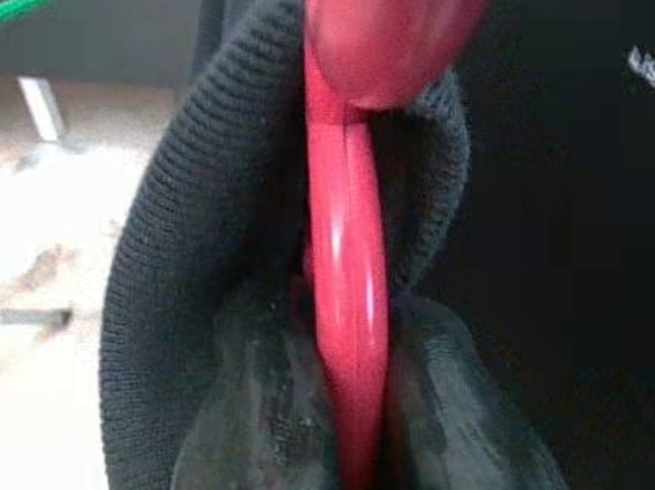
the surface at x=67, y=131 / the surface at x=266, y=14 distance: 1357 millimetres
the surface at x=34, y=389 distance to camera: 896 millimetres
point-to-point distance the surface at x=75, y=483–the surface at x=34, y=389: 162 millimetres
the surface at x=11, y=377 or the surface at x=67, y=131 in front: The surface at x=11, y=377
the surface at x=36, y=253 distance from the surface at x=11, y=377: 247 millimetres
nearer the camera, the surface at x=75, y=483 or the surface at x=410, y=196: The surface at x=410, y=196
depth of the surface at x=36, y=253: 1069 millimetres
